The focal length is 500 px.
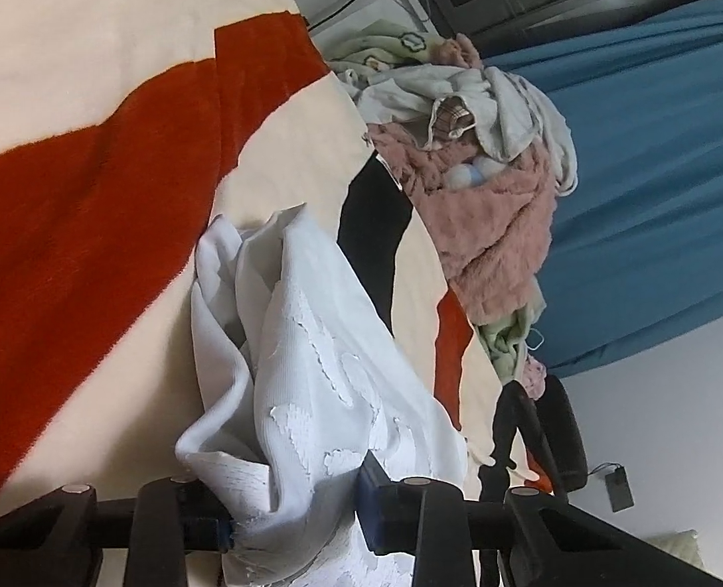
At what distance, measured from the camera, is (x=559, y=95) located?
4.866 feet

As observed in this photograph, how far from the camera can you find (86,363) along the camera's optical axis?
5.56 inches

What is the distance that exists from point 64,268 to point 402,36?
135.0 centimetres

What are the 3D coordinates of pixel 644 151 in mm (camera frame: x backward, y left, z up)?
(-1557, -1035, 531)

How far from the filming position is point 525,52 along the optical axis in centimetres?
141.3

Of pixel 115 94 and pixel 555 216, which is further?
pixel 555 216

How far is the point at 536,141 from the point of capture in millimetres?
1204

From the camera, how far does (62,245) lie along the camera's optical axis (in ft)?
0.481

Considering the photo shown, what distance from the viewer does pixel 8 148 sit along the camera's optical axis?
0.135 metres

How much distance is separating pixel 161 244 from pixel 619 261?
1977mm

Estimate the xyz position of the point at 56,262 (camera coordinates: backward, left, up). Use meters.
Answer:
(-0.142, 0.099, 0.012)

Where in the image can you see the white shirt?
[317, 383]

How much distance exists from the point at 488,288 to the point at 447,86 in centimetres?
51.9

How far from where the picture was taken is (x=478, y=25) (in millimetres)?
1545

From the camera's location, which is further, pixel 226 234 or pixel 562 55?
pixel 562 55

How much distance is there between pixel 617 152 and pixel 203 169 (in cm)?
172.5

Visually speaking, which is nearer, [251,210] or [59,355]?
[59,355]

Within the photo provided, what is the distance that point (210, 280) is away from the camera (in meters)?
0.203
